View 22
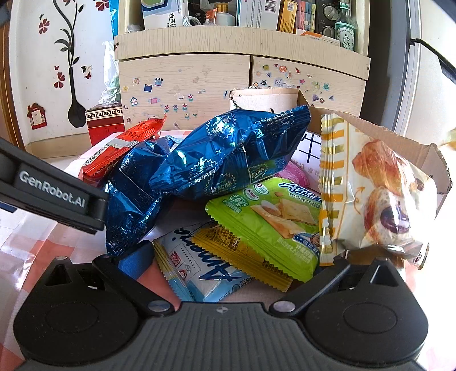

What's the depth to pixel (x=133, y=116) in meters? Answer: approx. 0.402m
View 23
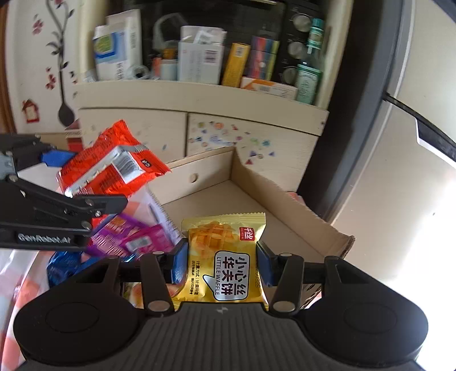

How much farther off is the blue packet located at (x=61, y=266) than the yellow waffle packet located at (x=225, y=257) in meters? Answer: approx. 0.064m
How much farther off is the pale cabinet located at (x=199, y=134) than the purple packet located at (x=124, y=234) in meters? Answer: approx. 0.121m
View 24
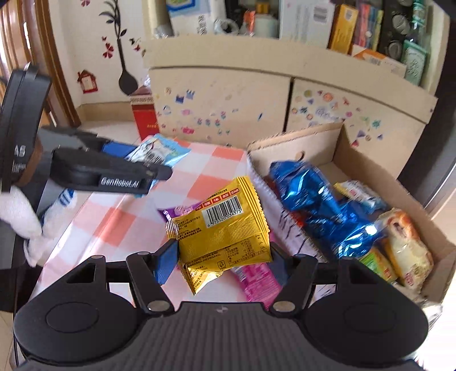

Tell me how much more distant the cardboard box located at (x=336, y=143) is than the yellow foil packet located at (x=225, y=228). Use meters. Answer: approx. 0.196m
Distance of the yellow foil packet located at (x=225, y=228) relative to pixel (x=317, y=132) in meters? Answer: approx. 0.245m
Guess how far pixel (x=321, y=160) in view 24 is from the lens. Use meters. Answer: approx. 0.335m
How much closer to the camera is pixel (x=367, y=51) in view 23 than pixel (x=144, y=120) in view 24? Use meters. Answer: 0.360m
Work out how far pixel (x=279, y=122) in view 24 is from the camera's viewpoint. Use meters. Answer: approx. 0.345m
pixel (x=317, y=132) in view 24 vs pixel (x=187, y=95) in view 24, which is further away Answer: pixel (x=187, y=95) in view 24
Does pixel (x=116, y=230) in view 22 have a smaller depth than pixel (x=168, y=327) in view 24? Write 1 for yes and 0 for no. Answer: 0
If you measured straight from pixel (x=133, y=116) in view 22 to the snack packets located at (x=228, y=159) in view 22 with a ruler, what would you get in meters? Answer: approx. 0.389m
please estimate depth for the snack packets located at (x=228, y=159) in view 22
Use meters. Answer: approx. 0.096m
